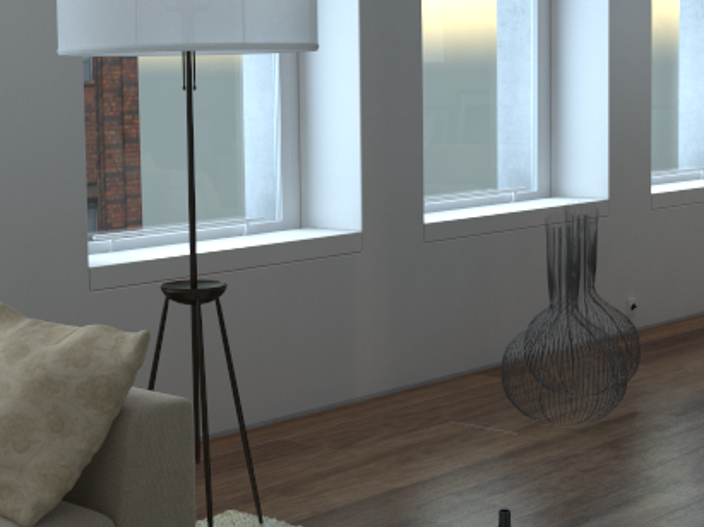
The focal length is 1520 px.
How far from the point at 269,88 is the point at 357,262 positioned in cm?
78

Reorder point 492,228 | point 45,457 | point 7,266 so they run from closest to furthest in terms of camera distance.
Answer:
point 45,457 < point 7,266 < point 492,228

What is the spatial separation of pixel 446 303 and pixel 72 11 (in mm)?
2999

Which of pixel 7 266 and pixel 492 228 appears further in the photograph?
pixel 492 228

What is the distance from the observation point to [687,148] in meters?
8.64

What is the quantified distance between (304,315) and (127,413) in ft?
8.45

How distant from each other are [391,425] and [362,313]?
571 mm

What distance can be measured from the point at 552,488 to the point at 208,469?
4.24 ft

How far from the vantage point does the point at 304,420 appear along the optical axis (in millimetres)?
5756

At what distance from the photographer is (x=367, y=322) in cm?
609

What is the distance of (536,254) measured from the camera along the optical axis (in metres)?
6.97

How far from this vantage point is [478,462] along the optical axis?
5.12 m

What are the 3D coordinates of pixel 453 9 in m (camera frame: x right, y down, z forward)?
(0.46, -1.16, 6.92)

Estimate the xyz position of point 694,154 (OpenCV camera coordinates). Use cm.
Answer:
(192, -62, 870)

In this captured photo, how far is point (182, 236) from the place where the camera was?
573 cm

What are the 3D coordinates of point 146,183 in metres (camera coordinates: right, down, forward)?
(-0.76, -0.29, 5.58)

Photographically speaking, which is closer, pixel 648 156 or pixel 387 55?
pixel 387 55

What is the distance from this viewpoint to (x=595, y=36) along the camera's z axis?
736 cm

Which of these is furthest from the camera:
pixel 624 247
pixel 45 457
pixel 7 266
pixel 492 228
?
pixel 624 247

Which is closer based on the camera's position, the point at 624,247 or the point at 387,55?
the point at 387,55

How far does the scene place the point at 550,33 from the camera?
7.51 m

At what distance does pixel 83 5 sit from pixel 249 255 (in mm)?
1907

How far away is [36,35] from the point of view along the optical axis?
15.6ft
